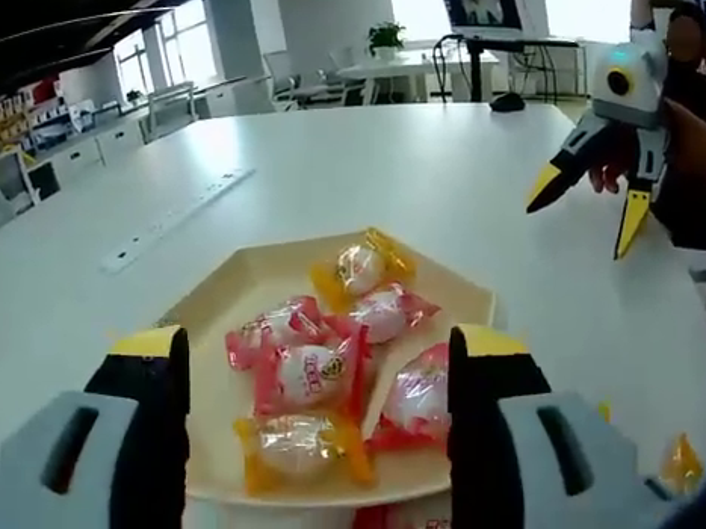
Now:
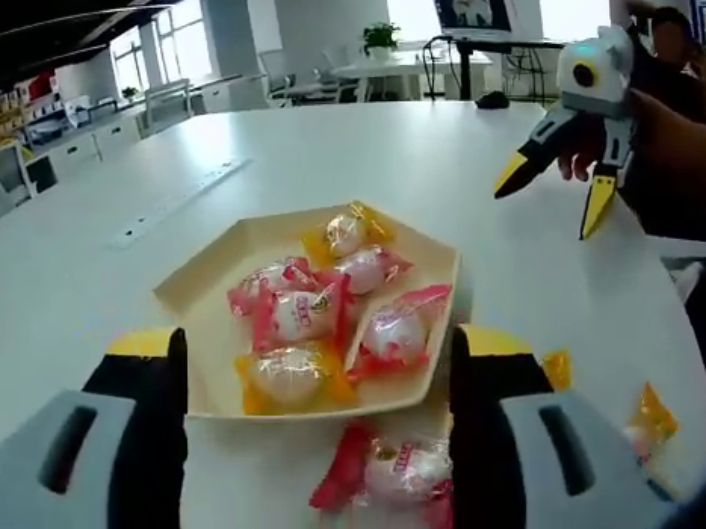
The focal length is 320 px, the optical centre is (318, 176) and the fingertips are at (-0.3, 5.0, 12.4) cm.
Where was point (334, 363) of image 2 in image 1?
[349, 433]
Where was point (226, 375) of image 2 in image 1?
[224, 434]
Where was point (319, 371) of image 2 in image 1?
[332, 448]
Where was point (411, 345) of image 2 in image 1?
[441, 418]
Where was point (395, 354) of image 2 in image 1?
[422, 429]
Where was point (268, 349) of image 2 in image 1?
[272, 416]
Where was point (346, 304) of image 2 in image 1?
[363, 359]
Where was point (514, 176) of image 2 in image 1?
[547, 189]
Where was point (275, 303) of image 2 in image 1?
[280, 360]
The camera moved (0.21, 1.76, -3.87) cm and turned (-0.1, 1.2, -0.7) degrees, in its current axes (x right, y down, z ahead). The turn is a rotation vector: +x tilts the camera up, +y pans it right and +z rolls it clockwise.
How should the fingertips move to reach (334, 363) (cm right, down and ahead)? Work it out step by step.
Same point in image 1: (349, 433)
Lens distortion: too large to triangulate
Depth ≈ 14.5 cm
Right of the camera ≈ 0.9 cm
Down from the camera ≈ 9.7 cm
From the fingertips = (right, down, depth) − fingertips = (0.9, 9.7, 14.5) − (-0.3, 5.0, 12.4) = (1.2, 4.7, 2.1) cm
Between the fingers? no
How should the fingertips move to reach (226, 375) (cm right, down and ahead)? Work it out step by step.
Same point in image 1: (224, 434)
Lens distortion: too large to triangulate
Depth ≈ 16.1 cm
Right of the camera ≈ -5.6 cm
Down from the camera ≈ 12.1 cm
From the fingertips = (right, down, depth) − fingertips = (-5.6, 12.1, 16.1) − (-0.3, 5.0, 12.4) = (-5.3, 7.1, 3.7) cm
Between the fingers? no
